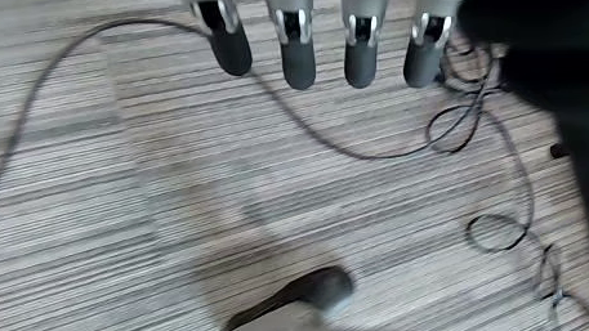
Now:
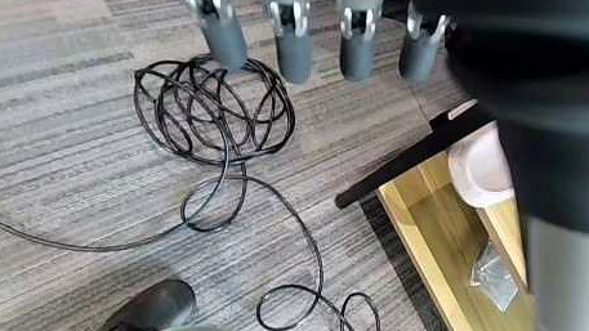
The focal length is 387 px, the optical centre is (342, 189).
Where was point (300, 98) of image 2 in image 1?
hidden
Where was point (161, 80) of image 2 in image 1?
hidden
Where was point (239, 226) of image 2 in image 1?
[467, 154]
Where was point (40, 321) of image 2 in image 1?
[322, 195]
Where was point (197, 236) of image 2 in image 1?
[435, 156]
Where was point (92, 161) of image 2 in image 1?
hidden
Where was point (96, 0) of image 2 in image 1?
out of view
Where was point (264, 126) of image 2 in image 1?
hidden
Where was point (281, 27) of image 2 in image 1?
on the gripper
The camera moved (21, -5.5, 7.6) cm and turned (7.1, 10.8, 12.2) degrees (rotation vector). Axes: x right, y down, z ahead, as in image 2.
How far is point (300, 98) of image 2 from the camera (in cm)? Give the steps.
Same point in image 1: hidden, so can't triangulate
Estimated depth ≈ 62.8 cm
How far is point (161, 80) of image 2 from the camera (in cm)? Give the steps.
Same point in image 1: hidden, so can't triangulate
Estimated depth ≈ 53.8 cm
